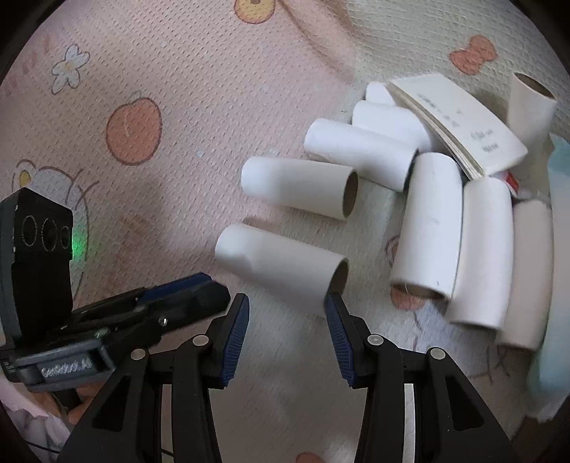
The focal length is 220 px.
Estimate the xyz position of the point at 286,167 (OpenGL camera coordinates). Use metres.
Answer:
(0.000, 0.059, -0.168)

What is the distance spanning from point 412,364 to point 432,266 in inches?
2.27

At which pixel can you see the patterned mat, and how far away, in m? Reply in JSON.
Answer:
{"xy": [143, 107], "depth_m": 0.143}

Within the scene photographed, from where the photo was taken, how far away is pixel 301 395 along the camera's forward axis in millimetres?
131

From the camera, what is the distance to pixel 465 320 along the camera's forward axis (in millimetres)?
84

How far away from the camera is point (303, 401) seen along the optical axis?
0.128 metres

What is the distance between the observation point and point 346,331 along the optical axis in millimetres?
85

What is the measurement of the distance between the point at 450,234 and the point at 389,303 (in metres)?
0.063

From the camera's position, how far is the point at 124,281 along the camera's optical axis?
175 millimetres

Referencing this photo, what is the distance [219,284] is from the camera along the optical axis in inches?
4.32

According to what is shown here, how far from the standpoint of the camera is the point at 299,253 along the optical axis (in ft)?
0.449

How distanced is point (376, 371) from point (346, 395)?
0.279 feet

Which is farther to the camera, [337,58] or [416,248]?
[337,58]

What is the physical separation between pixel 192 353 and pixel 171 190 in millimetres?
163

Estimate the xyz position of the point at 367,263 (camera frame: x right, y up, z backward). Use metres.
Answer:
(0.060, -0.017, -0.154)

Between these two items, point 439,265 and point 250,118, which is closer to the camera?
point 439,265

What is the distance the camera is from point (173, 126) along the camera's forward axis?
167mm

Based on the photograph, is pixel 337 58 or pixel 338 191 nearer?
pixel 338 191

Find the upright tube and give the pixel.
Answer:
(531, 103)
